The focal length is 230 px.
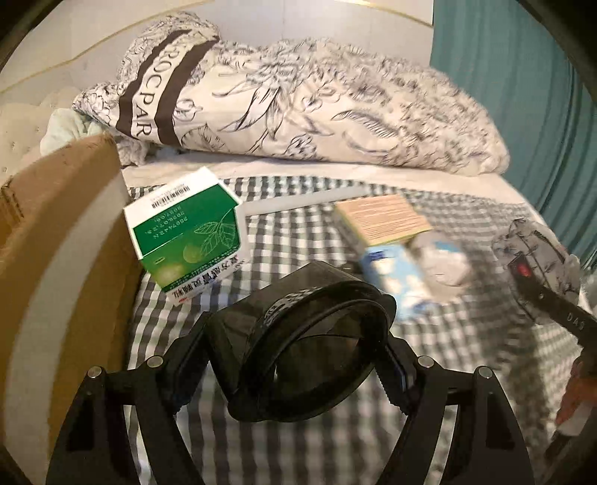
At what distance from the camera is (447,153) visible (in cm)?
37.9

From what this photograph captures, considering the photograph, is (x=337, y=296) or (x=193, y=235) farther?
(x=193, y=235)

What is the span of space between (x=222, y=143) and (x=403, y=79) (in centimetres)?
56.9

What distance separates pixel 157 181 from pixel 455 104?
29.36 inches

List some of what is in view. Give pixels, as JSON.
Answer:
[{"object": "cardboard box", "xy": [56, 239]}]

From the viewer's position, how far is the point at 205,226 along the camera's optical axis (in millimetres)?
164

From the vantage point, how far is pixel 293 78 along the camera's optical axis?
1.029 feet

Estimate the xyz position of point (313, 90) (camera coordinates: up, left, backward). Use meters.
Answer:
(0.285, -0.040, -0.320)

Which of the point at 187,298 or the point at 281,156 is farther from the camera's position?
the point at 281,156

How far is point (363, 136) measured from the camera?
1.147 feet

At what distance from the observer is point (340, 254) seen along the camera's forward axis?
245 mm

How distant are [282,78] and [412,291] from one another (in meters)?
0.377

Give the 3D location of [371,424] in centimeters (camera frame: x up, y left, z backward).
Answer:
(-12.1, -5.9, -12.5)

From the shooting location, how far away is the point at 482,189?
1.271 ft

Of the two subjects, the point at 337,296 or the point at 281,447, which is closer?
the point at 337,296

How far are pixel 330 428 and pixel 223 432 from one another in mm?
75

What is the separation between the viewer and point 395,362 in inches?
2.92

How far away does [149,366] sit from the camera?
6.6cm
